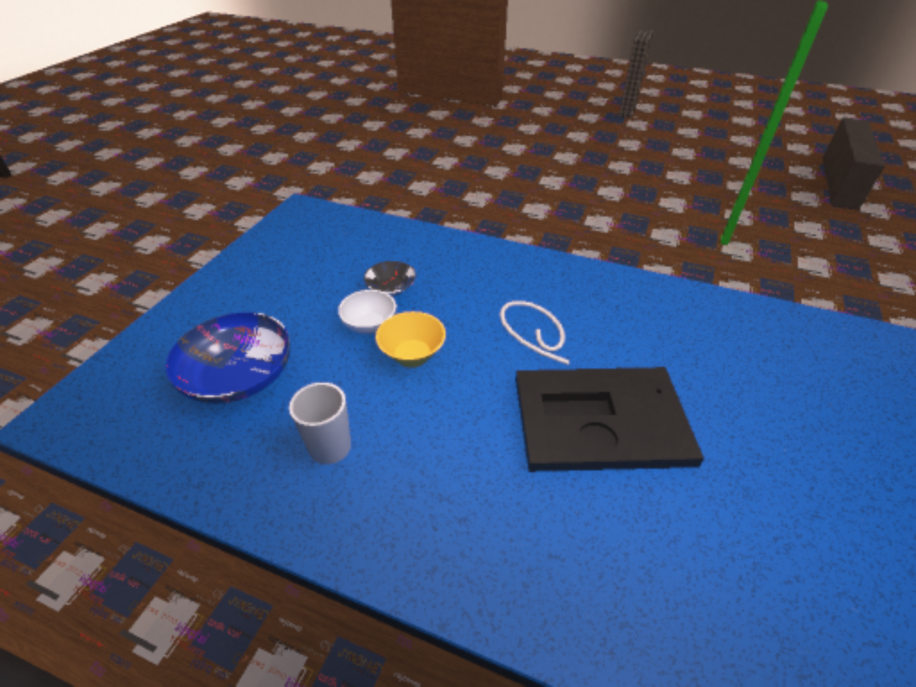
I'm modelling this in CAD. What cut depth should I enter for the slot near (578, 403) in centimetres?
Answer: 1.6 centimetres
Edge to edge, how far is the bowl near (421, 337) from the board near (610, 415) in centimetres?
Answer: 10.2 centimetres
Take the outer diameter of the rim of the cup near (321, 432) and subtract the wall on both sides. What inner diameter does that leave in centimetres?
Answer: 5.3 centimetres
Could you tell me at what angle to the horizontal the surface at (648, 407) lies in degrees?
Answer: 0 degrees
